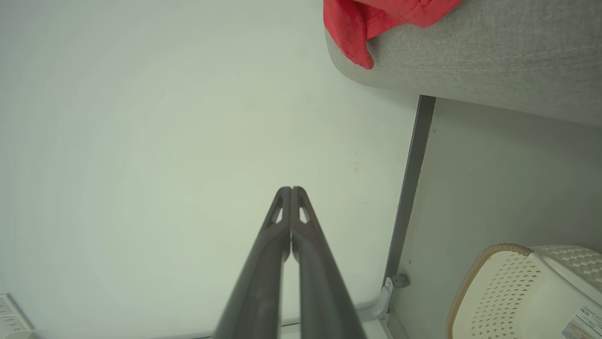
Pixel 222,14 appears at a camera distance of 0.473 m.
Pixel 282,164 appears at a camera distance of 0.653 m.
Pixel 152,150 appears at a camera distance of 0.551 m.
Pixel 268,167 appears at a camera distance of 0.648 m.
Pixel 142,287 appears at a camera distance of 0.713 m.
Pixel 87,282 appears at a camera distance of 0.662 m.
